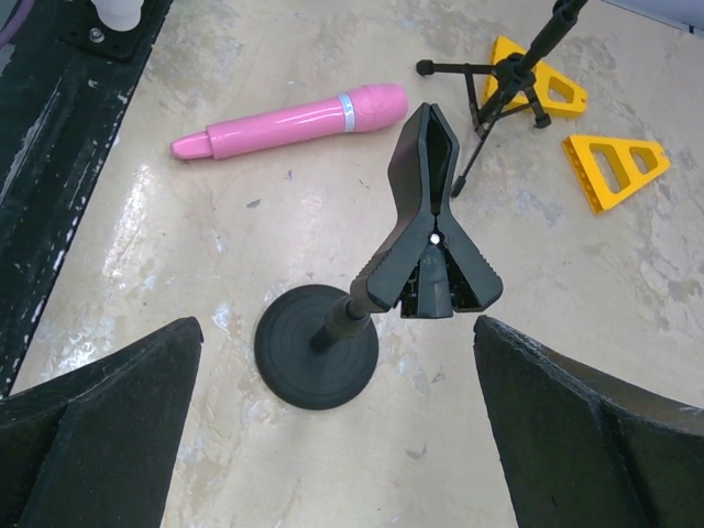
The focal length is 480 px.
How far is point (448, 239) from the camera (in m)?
0.17
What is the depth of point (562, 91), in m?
0.58
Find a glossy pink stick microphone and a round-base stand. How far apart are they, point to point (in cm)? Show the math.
Glossy pink stick microphone: pixel (367, 109), depth ≈ 46.9 cm
Round-base stand: pixel (316, 378), depth ≈ 40.8 cm
Gap in the image plane ≈ 25.5 cm
Depth gap = 46.9 - 40.8 = 6.1 cm
Total distance = √(gap in the image plane² + depth gap²) = √(25.5² + 6.1²) = 26.2 cm
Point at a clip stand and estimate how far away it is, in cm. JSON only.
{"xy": [426, 274], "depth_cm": 17.1}
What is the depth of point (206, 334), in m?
0.41
